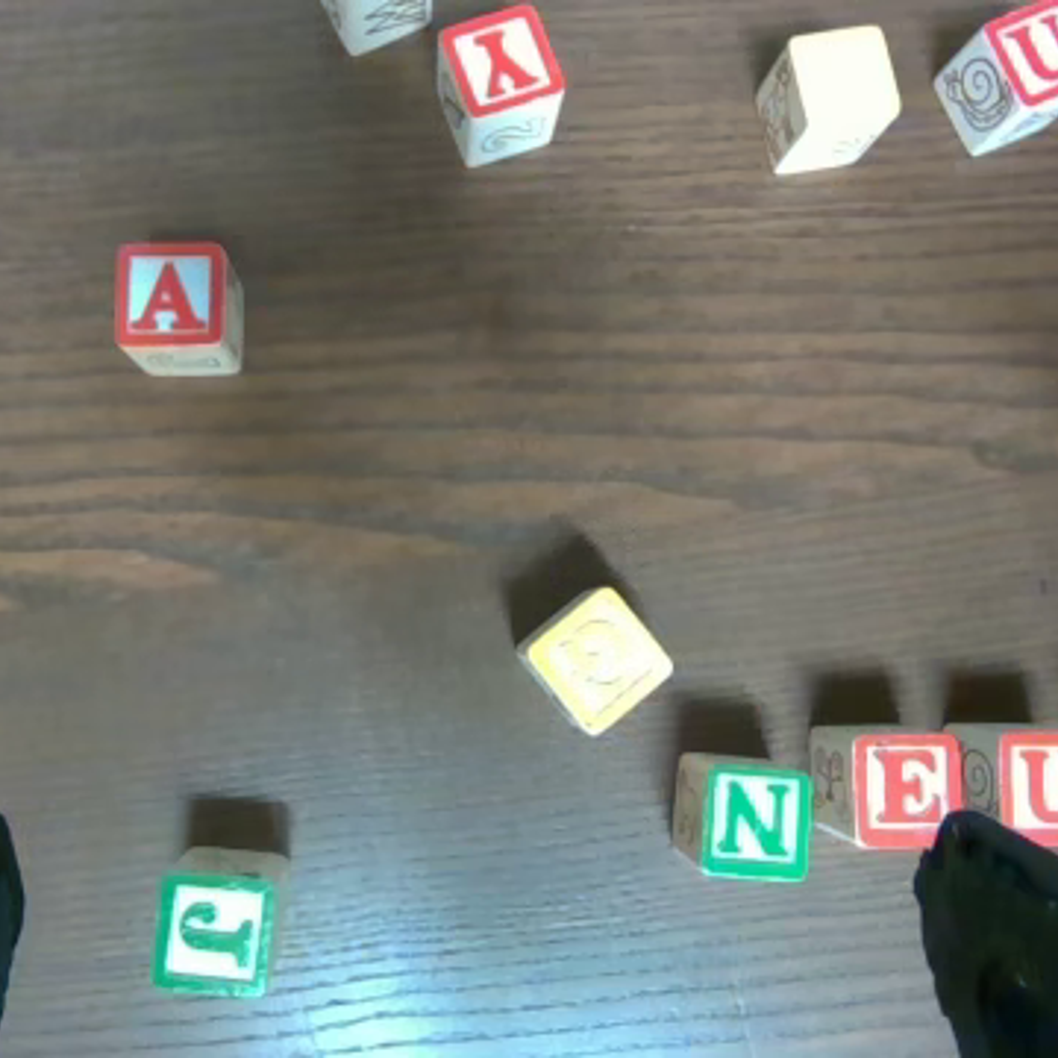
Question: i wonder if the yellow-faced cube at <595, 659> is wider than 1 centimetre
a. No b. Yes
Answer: b

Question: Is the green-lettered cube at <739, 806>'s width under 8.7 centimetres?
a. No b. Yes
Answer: b

